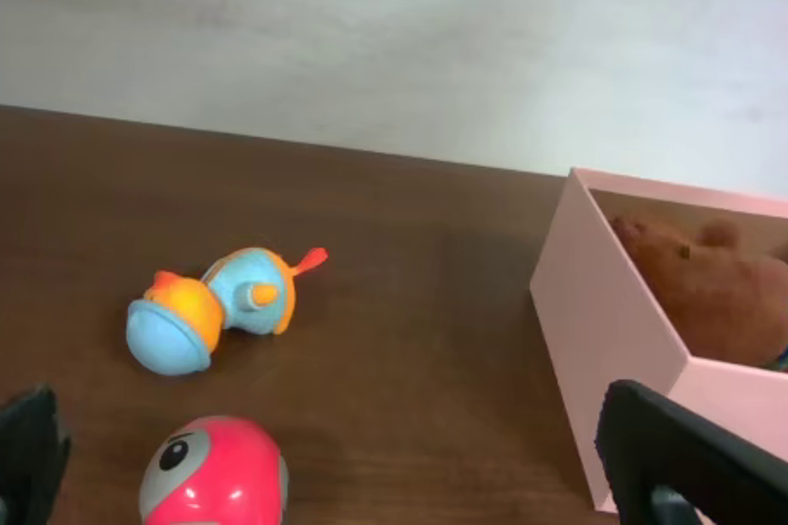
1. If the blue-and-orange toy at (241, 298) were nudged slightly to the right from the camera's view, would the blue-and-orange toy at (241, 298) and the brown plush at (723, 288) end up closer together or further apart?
Closer together
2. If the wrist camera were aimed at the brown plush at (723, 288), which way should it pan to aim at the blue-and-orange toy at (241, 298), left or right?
Left
